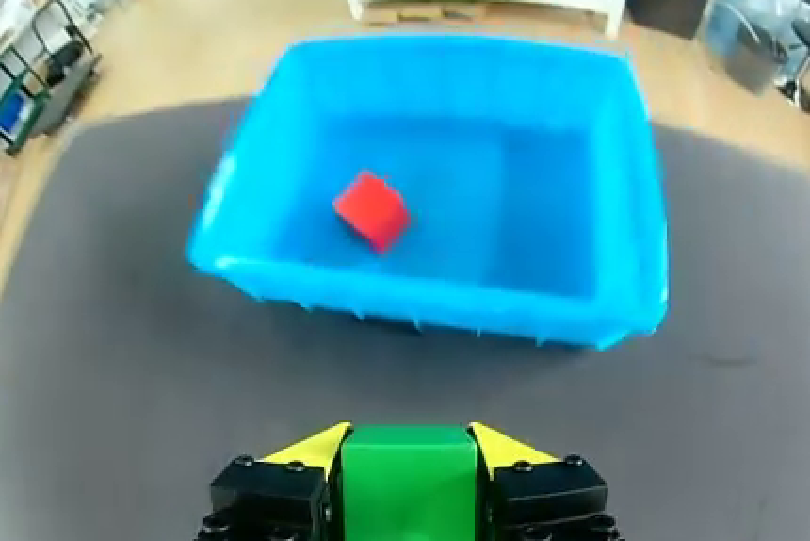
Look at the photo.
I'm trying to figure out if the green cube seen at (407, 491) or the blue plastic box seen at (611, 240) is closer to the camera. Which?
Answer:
the green cube
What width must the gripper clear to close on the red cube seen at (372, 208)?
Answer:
approx. 42 mm
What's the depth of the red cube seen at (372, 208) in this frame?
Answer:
approx. 217 mm
